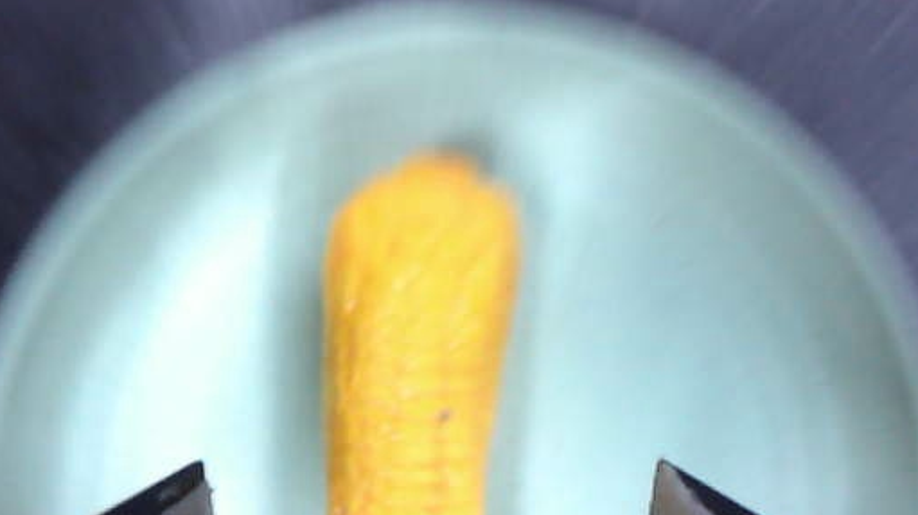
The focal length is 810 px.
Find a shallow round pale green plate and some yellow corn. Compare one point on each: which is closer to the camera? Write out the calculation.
Shallow round pale green plate: pixel (721, 320), depth ≈ 18.5 cm
Yellow corn: pixel (423, 246), depth ≈ 14.7 cm
Compare the depths: 14.7 < 18.5
Closer: yellow corn
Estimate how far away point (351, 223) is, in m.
0.151
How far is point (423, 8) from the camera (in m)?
0.184
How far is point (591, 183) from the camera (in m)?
0.180
